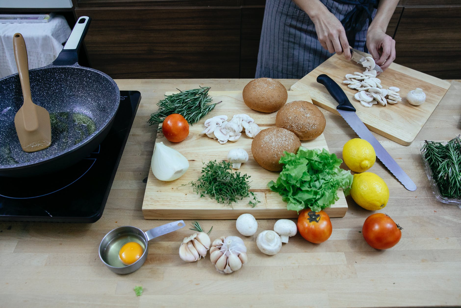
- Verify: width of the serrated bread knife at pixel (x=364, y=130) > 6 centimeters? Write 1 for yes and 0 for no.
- 0
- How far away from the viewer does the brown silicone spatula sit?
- It's about 64.0 centimeters away.
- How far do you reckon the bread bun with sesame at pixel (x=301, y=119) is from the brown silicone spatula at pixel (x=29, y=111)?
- Close to 50.3 centimeters.
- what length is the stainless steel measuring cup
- It measures roughly 14.3 centimeters.
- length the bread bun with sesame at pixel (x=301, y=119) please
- Looks like 10.0 centimeters.
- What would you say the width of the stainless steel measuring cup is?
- My estimate is 7.0 centimeters.
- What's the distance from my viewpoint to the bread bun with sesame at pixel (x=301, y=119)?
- It's about 71.7 centimeters away.
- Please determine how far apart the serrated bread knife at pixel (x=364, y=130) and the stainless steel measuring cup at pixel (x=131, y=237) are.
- That's roughly 52.0 centimeters.
